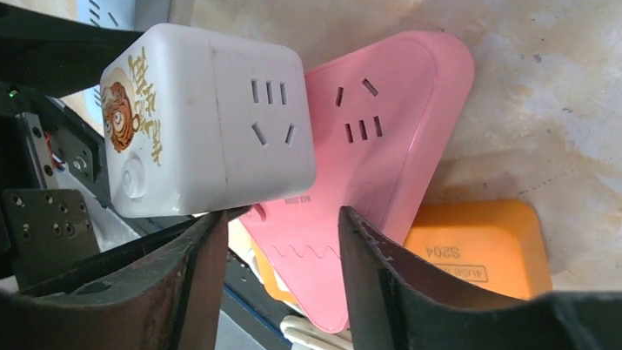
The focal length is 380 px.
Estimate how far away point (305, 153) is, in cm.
13.1
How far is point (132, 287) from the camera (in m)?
0.07
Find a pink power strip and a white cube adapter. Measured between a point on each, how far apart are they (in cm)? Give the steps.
Pink power strip: pixel (388, 92), depth ≈ 12.8 cm
White cube adapter: pixel (206, 117), depth ≈ 10.9 cm
Gap across the image ≈ 5.8 cm
Depth gap = 12.8 - 10.9 = 1.9 cm
Total distance = sqrt(gap across the image^2 + depth gap^2) = sqrt(5.8^2 + 1.9^2) = 6.1 cm
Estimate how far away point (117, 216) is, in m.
0.44
